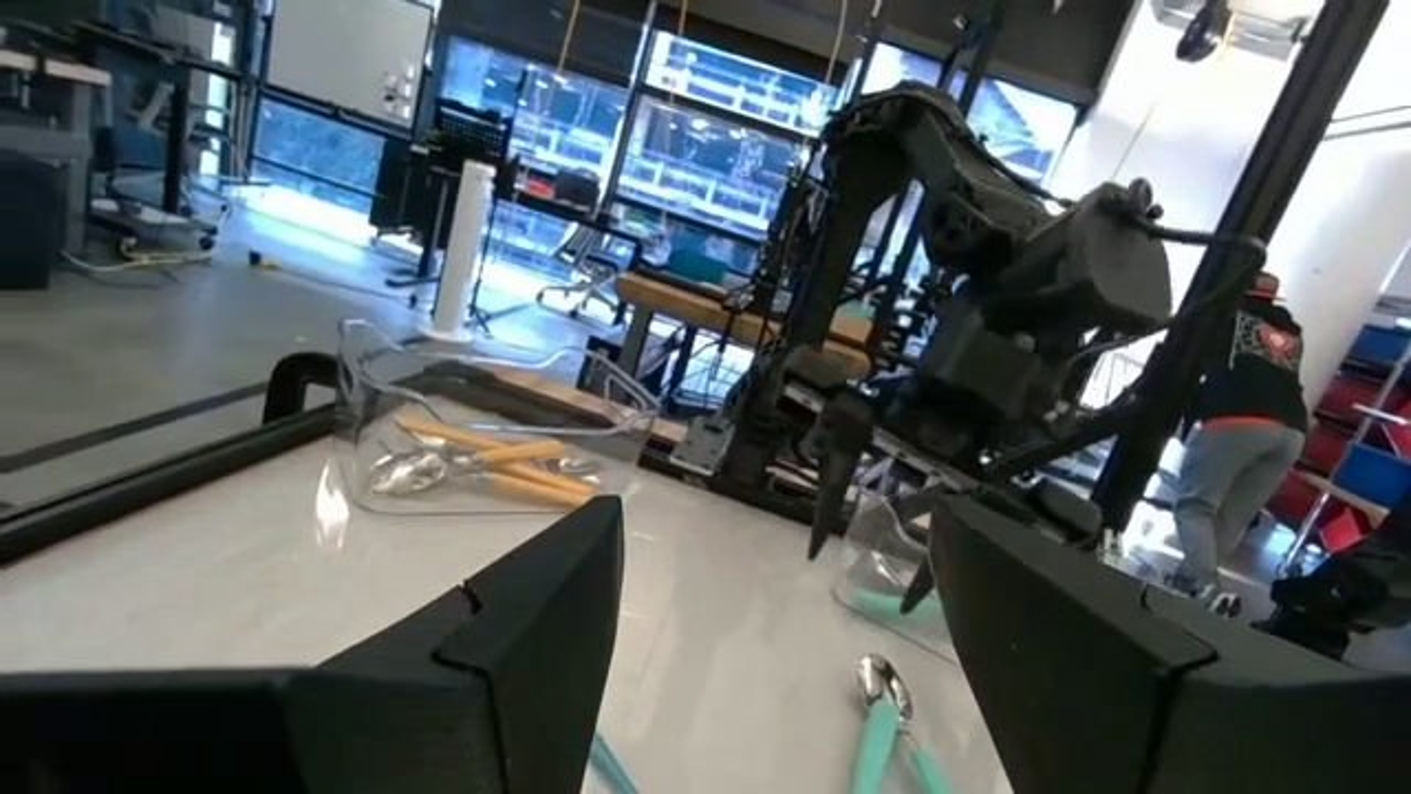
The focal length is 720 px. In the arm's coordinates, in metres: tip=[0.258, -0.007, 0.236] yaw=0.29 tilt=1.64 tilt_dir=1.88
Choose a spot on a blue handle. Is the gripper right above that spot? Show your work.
Blue handle: at (885, 720)
Where the gripper would land: below the image
Error right in the image ≈ 0.184 m
Error up in the image ≈ 0.291 m
Image right, in the arm's axes = (cos(yaw), sin(yaw)) = (cos(0.29), sin(0.29)) = (0.958, 0.286)
Image up, in the arm's axes = (-sin(yaw), cos(yaw)) = (-0.286, 0.958)
Move = error right * image right + error up * image up = 0.184 * (0.958, 0.286) + 0.291 * (-0.286, 0.958) = (0.093, 0.331) m
New position = tip + move = (0.258, -0.007) + (0.093, 0.331) = (0.351, 0.324) m
Distance to move = sqrt(0.093^2 + 0.331^2) = 0.344 m
Lined up (within 0.02 m)? 0.344 >= 0.02, so no
